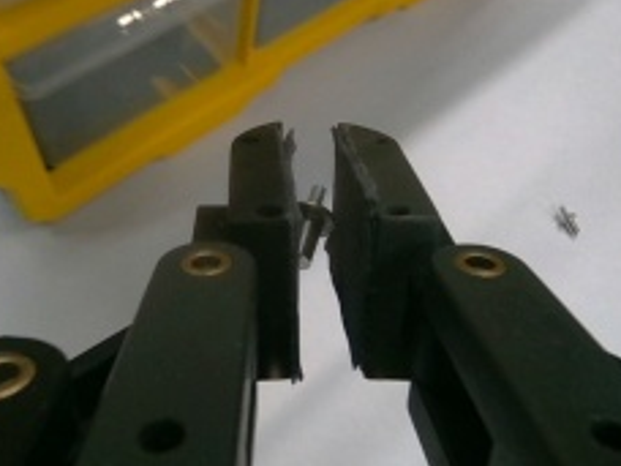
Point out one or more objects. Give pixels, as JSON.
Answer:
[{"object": "small metal screw", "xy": [314, 219]}]

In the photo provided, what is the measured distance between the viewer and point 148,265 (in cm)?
28.5

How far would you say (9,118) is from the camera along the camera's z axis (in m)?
0.21

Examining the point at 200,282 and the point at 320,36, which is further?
the point at 320,36

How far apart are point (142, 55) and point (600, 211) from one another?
10.34 inches

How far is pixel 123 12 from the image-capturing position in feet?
0.70

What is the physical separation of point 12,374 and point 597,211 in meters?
0.34

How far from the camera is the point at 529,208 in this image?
0.34 meters

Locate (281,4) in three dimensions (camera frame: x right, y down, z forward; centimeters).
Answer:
(-1.5, -11.8, 30.4)

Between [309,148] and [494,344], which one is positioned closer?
[494,344]

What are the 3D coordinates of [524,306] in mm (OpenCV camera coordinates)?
(26, 9, 73)

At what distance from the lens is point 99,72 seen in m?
0.24

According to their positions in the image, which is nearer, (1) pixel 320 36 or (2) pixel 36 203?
(2) pixel 36 203

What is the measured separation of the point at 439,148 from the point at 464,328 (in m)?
0.29

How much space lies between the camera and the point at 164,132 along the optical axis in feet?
0.95

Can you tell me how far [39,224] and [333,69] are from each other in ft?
0.62

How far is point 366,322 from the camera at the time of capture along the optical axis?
93 mm

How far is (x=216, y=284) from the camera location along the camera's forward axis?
7.6 centimetres
